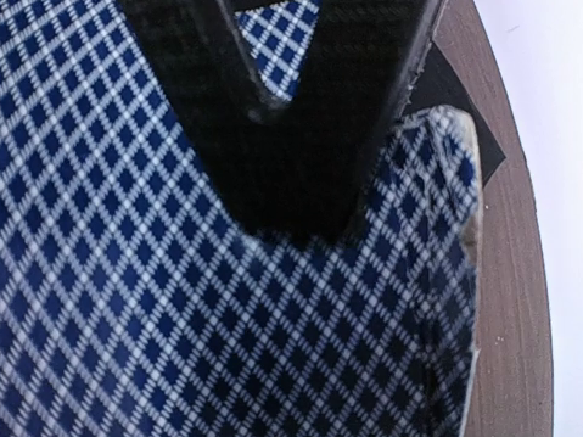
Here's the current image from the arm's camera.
<question>Camera distance of the spot at column 499, row 419 (centimetres)? Return JSON.</question>
<answer>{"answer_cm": 38.0}</answer>
<question>If I'm looking through this camera, how far away is the spot at column 497, row 61 (centimetres)? Return JSON.</question>
<answer>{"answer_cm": 52.0}</answer>
<question>What's the range from the camera to the spot at column 559, row 267 (centimetres)? Return JSON.</question>
<answer>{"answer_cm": 47.2}</answer>
<question>Going by depth from the camera, is the spot at column 564, row 252 the nearer one relative to the spot at column 431, row 94? Return JSON.</question>
<answer>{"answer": false}</answer>
<question>Tell me the distance between the camera and the spot at column 572, row 300. (in centimetres) Return JSON.</question>
<answer>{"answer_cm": 45.7}</answer>
<question>Please give distance of the spot at column 514, row 166 from the spot at column 559, row 267. (in centimetres) Return JSON.</question>
<answer>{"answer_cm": 15.3}</answer>
<question>Distance from camera to the spot at column 514, row 166: does it exceed 80 centimetres? Return JSON.</question>
<answer>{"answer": false}</answer>
